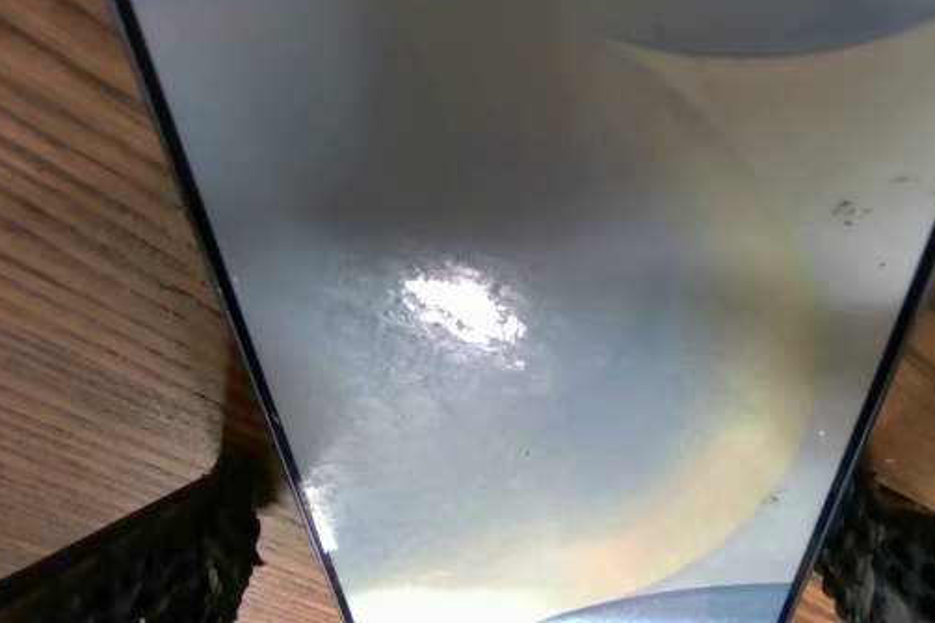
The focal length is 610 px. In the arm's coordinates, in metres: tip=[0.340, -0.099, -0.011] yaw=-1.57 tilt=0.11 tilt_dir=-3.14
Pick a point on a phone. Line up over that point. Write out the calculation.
Phone: at (577, 177)
Spot straight below the gripper: (542, 503)
Offset right in the picture ≈ 0.003 m
Offset up in the picture ≈ 0.055 m
Picture right, in the arm's axes = (cos(yaw), sin(yaw)) = (cos(-1.57), sin(-1.57)) = (0.001, -1.000)
Picture up, in the arm's axes = (-sin(yaw), cos(yaw)) = (1.000, 0.001)
Move = offset right × picture right + offset up × picture up = 0.003 × (0.001, -1.000) + 0.055 × (1.000, 0.001) = (0.055, -0.003) m
New position = tip + move = (0.340, -0.099) + (0.055, -0.003) = (0.395, -0.102) m
Length of the move = √(0.055² + (-0.003)²) = 0.055 m
Lined up already (within 0.02 m)? 0.055 ≥ 0.02, so no
